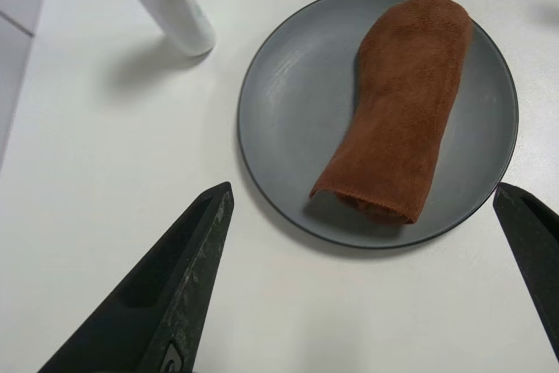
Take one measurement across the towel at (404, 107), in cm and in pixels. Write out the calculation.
True span: about 7.3 cm
Endpoints: (359, 92), (446, 121)
Apparent span = sqrt((446 - 359)^2 + (121 - 92)^2) = 92 px
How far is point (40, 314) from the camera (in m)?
0.323
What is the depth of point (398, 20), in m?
0.293
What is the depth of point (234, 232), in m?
0.319
